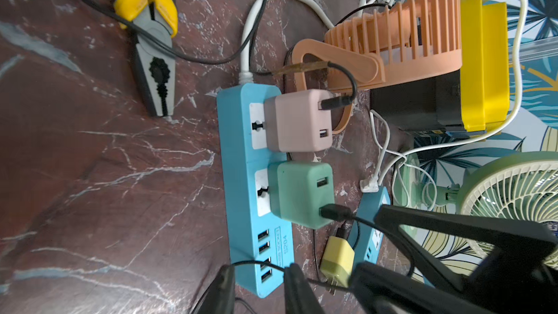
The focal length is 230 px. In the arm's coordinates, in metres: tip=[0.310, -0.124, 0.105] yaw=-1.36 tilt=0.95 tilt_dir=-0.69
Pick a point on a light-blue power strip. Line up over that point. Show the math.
Light-blue power strip: pixel (260, 236)
Where the gripper would land: (161, 228)
Error right in the image ≈ 0.067 m
Error up in the image ≈ -0.014 m
Image right, in the arm's axes = (cos(yaw), sin(yaw)) = (cos(-1.36), sin(-1.36)) = (0.209, -0.978)
Image up, in the arm's axes = (-sin(yaw), cos(yaw)) = (0.978, 0.209)
Move = error right × image right + error up × image up = 0.067 × (0.209, -0.978) + (-0.014) × (0.978, 0.209) = (0.000, -0.068) m
New position = tip + move = (0.310, -0.124) + (0.000, -0.068) = (0.310, -0.192) m
Length of the move = √(0.000² + (-0.068)²) = 0.068 m
Lined up before the move (within 0.02 m)? 0.068 ≥ 0.02, so no
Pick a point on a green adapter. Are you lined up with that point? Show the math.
Green adapter: pixel (301, 185)
Where the gripper would land: (161, 228)
Error right in the image ≈ 0.065 m
Error up in the image ≈ 0.027 m
Image right, in the arm's axes = (cos(yaw), sin(yaw)) = (cos(-1.36), sin(-1.36)) = (0.209, -0.978)
Image up, in the arm's axes = (-sin(yaw), cos(yaw)) = (0.978, 0.209)
Move = error right × image right + error up × image up = 0.065 × (0.209, -0.978) + 0.027 × (0.978, 0.209) = (0.040, -0.058) m
New position = tip + move = (0.310, -0.124) + (0.040, -0.058) = (0.350, -0.182) m
Length of the move = √(0.040² + (-0.058)²) = 0.070 m
Lined up (within 0.02 m)? 0.070 ≥ 0.02, so no
